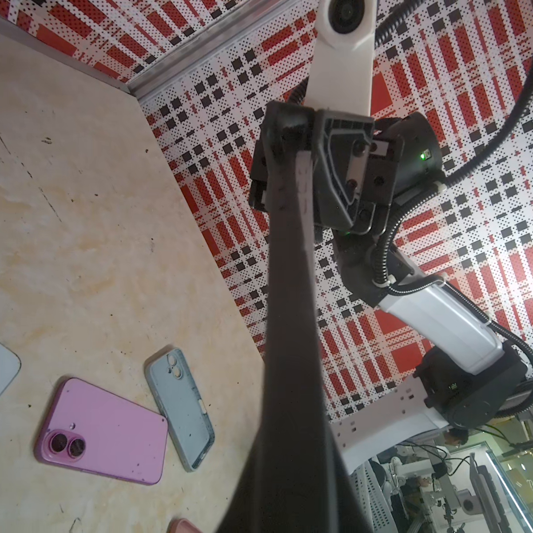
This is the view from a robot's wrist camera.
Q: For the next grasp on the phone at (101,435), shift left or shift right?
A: With the gripper as reference, the phone at (101,435) sits to the left.
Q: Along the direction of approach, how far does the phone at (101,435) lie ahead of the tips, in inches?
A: The approach-axis offset between the TCP and the phone at (101,435) is 5.6 in.
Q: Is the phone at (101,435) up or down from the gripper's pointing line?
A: For pointing at the phone at (101,435), the required vertical shift in gripper coordinates is down.
